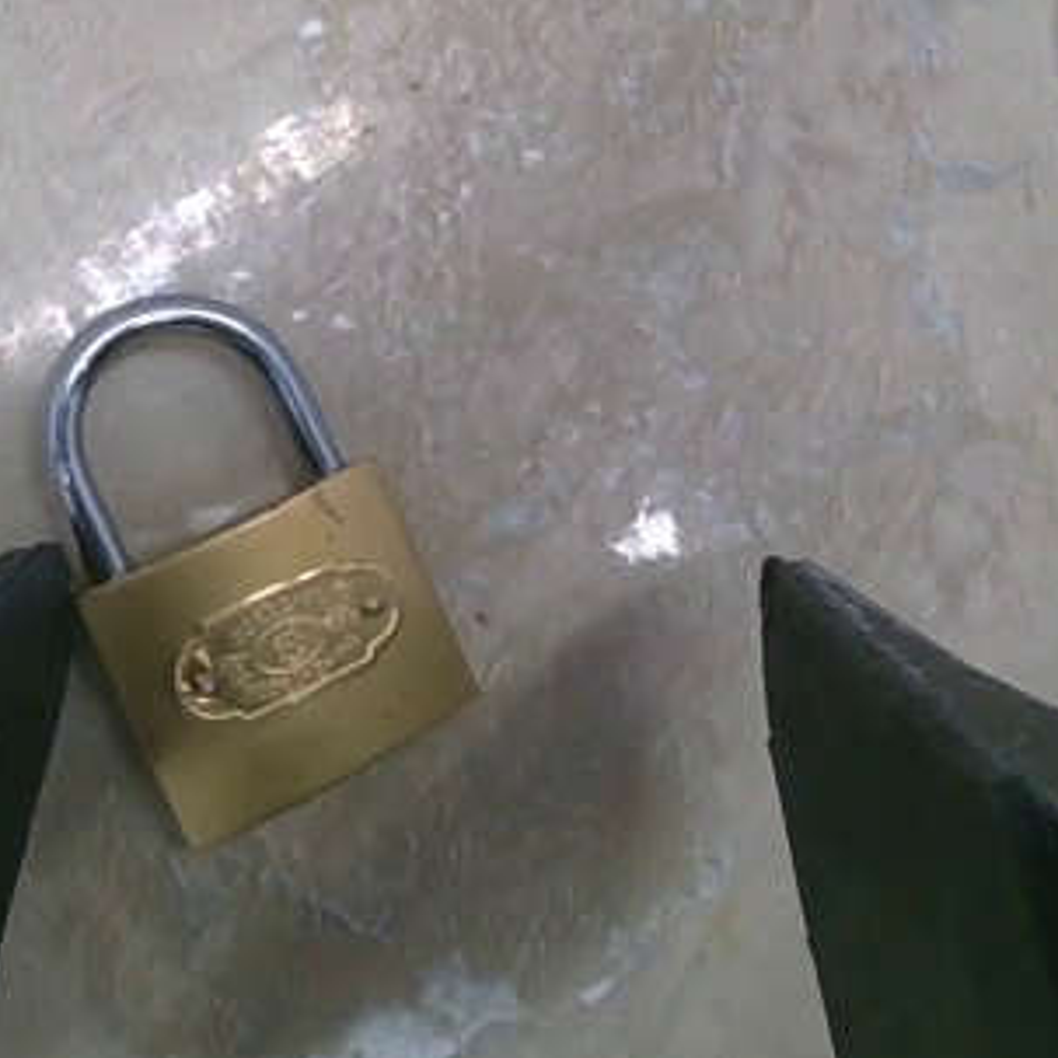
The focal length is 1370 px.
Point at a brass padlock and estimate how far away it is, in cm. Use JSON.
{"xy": [277, 654], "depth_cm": 14.9}
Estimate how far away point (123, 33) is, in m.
0.160
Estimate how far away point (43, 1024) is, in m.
0.150
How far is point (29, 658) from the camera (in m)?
0.136
